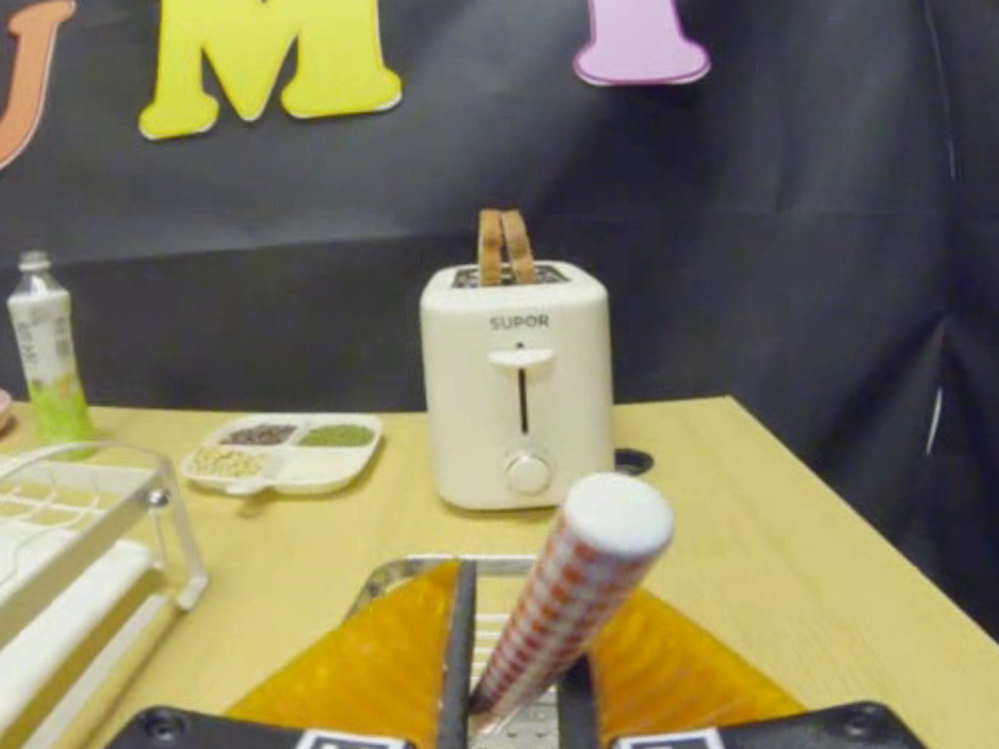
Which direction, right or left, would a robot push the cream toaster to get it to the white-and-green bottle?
left
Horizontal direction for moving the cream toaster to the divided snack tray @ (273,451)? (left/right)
left
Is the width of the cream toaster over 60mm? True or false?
true
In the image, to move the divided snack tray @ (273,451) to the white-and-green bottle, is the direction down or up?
up
